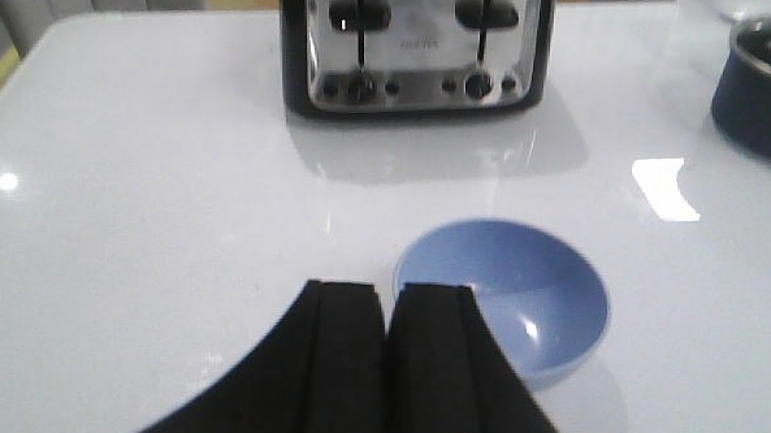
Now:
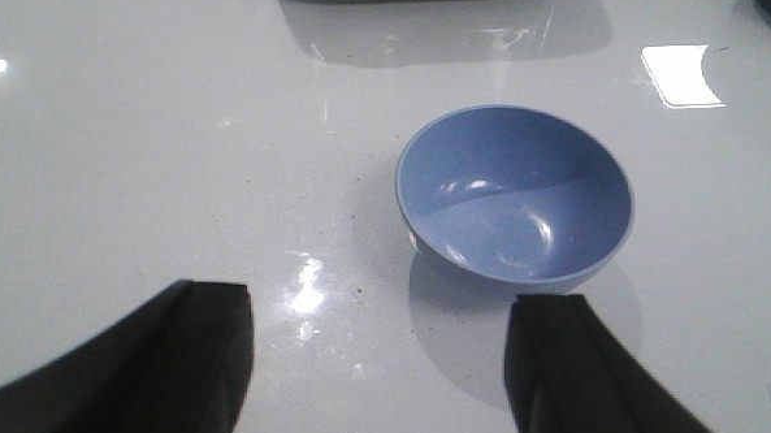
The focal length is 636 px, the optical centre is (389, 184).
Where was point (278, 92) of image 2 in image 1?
[286, 208]
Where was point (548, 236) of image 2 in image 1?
[534, 334]
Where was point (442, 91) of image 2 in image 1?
[436, 206]
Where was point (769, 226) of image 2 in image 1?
[742, 328]
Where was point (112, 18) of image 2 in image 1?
[138, 145]
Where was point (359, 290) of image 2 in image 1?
hidden
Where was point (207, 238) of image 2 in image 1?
[216, 341]
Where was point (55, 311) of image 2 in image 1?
[71, 411]
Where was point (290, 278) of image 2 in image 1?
hidden
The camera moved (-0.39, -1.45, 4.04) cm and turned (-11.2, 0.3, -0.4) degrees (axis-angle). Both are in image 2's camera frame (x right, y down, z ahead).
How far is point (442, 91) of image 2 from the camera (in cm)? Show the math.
In image 1: (436, 206)
Lens distortion: small
Without the rotation = (436, 206) rotated by (11.2, -0.3, 0.4) degrees = (433, 81)
Parallax in y = 81 - 91 = -10 px
Pixels from centre = 81 - 184 = -103 px
Depth = (focal length * move down - pixels from centre * move ahead) / parallax = (636 * (-1.45) - (-103) * 4.04) / (-10) = (-922.2 - (-416.12)) / (-10) = -506.08 / (-10) = 50.6 cm
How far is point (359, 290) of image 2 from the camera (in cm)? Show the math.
In image 1: hidden, so can't triangulate
Estimated depth ~ 38.2 cm
